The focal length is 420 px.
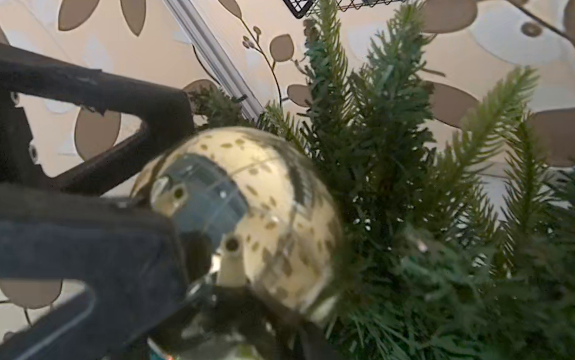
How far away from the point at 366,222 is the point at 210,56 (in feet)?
2.40

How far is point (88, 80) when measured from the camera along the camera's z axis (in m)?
0.12

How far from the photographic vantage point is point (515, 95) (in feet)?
0.56

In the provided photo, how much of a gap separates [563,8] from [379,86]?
34.5 cm

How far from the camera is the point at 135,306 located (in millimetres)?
73

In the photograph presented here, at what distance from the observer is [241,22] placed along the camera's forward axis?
722 millimetres

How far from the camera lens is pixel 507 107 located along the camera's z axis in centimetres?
17.2

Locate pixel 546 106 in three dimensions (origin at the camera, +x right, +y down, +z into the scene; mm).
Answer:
(267, -78, 500)

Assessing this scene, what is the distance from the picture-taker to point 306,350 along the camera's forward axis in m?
0.09

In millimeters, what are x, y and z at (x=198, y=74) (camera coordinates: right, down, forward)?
(-185, -204, 839)

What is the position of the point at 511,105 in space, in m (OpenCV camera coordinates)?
(0.081, -0.027, 0.172)

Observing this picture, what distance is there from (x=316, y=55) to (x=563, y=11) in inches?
13.35

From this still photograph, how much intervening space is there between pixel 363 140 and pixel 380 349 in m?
0.07

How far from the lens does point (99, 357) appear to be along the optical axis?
74 millimetres

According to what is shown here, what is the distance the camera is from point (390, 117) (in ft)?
0.54

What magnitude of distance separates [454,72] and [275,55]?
1.024 ft

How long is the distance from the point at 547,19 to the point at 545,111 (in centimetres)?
10.9

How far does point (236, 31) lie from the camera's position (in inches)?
29.67
